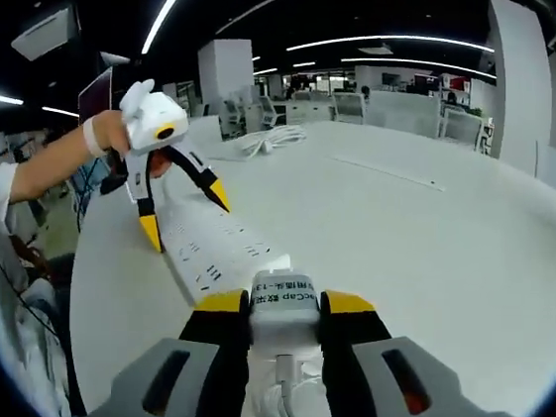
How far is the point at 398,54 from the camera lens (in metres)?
3.391

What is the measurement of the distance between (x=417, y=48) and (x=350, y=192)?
5.531 meters

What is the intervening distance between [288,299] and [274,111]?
340.2 centimetres

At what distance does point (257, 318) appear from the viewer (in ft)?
0.287

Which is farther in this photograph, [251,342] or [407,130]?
[407,130]

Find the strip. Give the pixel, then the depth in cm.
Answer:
(216, 254), 18.6 cm

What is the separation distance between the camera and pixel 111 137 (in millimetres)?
212

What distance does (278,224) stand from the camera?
27.1cm

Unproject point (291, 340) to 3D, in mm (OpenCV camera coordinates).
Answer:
(6, 63, 86)

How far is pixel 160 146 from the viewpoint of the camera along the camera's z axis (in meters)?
0.233

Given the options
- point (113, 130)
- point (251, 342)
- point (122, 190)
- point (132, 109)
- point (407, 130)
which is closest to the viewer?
point (251, 342)

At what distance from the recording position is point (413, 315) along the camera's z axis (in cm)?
13.3

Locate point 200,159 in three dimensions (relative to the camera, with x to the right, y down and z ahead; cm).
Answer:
(-11.3, -7.0, 28.6)

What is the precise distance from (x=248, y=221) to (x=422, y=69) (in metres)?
5.754

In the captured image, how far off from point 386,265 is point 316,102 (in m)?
2.851

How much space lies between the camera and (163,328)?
0.145 m

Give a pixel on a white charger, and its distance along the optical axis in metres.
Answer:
[283,296], 0.100 metres

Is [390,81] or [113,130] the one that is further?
[390,81]

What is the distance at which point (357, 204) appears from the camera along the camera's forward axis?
294 mm
